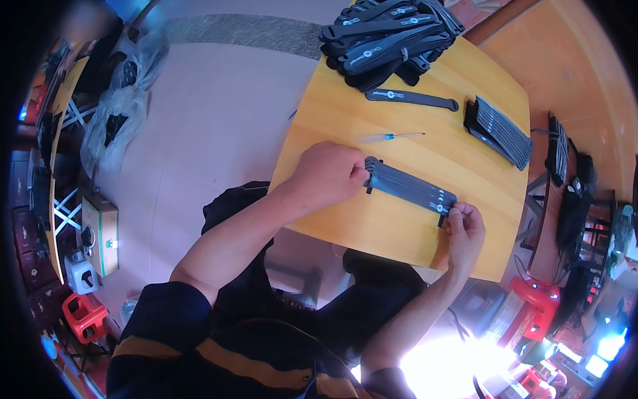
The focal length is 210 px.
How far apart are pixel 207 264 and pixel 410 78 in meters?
0.457

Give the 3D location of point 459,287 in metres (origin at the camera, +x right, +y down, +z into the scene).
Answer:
(0.235, 0.149, 0.272)

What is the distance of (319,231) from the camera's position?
339mm

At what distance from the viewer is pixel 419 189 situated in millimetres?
336

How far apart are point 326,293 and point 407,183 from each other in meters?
0.677

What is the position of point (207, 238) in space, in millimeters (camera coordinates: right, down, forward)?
(-160, 55, 267)

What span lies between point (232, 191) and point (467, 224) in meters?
0.459

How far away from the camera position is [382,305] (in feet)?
1.171

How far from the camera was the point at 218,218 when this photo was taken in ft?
1.122

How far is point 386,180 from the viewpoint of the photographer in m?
0.333

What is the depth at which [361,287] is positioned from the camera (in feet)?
1.313

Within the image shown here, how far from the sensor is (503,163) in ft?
1.169

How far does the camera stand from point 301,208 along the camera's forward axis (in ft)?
0.850

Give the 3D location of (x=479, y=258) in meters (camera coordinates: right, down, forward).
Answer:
(0.425, 0.157, 0.419)

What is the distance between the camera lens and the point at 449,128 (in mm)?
334

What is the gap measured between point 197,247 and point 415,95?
0.452 m

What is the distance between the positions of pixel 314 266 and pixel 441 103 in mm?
759
